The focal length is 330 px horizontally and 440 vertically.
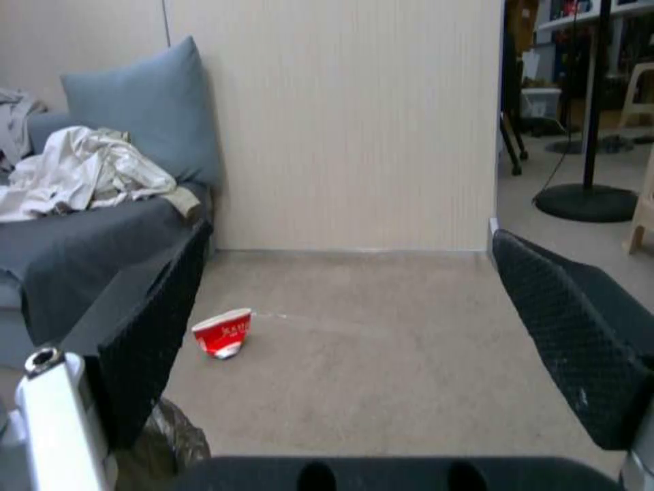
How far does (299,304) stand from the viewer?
1108 millimetres

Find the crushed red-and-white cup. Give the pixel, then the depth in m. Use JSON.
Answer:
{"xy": [223, 332], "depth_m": 0.920}

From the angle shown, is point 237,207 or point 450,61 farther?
point 237,207

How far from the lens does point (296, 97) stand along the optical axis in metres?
1.30

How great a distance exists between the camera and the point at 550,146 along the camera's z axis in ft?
8.80

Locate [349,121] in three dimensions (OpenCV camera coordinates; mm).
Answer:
(81, -349, 1272)

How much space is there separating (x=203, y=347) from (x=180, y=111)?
2.468 feet

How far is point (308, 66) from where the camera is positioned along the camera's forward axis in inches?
49.61

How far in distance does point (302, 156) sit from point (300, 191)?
0.360 ft

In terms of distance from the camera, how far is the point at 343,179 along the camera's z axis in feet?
4.38

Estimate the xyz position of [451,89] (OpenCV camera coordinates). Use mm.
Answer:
(428, -403, 1159)

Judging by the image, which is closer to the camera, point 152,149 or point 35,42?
point 152,149

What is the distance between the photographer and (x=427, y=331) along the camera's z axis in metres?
0.92

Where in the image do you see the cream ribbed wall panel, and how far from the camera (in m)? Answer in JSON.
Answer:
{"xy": [354, 123], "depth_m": 1.270}

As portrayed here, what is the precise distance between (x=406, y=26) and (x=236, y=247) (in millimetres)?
983

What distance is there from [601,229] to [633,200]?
262 mm

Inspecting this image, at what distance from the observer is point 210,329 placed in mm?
903

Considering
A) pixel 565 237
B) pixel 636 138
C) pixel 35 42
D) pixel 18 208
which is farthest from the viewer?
pixel 636 138

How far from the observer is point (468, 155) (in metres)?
1.20
